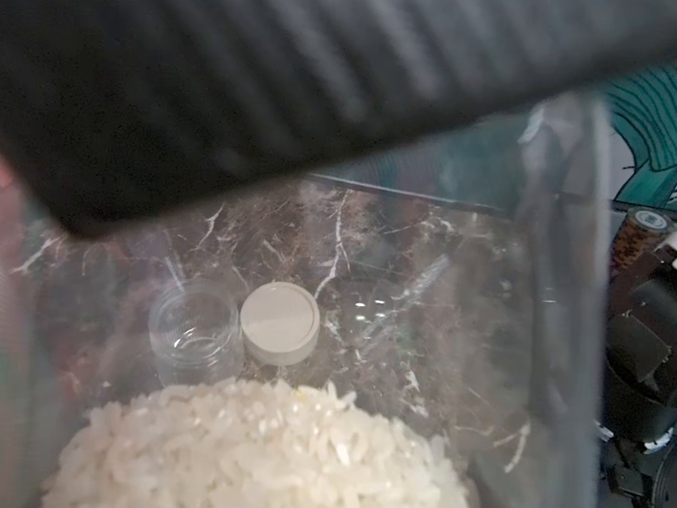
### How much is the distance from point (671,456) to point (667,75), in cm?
It comes to 37 cm.

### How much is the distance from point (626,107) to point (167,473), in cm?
It comes to 65 cm.

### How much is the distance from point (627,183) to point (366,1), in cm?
It comes to 71 cm.

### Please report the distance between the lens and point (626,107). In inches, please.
Its depth is about 23 in.

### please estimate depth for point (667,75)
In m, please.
0.55 m.

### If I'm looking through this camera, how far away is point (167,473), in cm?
Somewhere near 6 cm.

